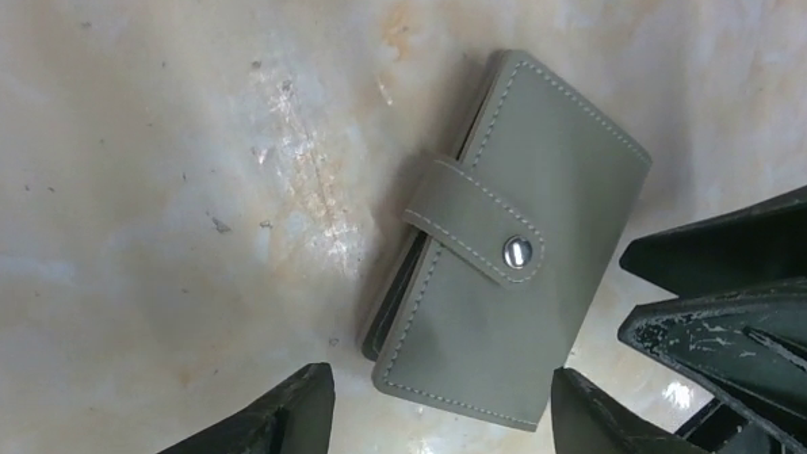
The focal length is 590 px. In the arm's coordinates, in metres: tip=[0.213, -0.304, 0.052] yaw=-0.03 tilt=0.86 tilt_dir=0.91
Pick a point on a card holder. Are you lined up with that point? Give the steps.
Card holder: at (517, 209)
Spot straight below the gripper: (397, 363)
Gap right in the image: about 0.037 m
Gap up in the image: about 0.042 m
Image right, in the arm's axes = (cos(yaw), sin(yaw)) = (cos(-0.03), sin(-0.03)) = (1.000, -0.030)
Image up, in the arm's axes = (-sin(yaw), cos(yaw)) = (0.030, 1.000)
Move = gap right * image right + gap up * image up = 0.037 * (1.000, -0.030) + 0.042 * (0.030, 1.000) = (0.038, 0.041) m
Goal = tip + move = (0.213, -0.304) + (0.038, 0.041) = (0.251, -0.263) m
Distance to move = sqrt(0.038^2 + 0.041^2) = 0.056 m
Lined up (within 0.02 m)? 0.056 >= 0.02, so no
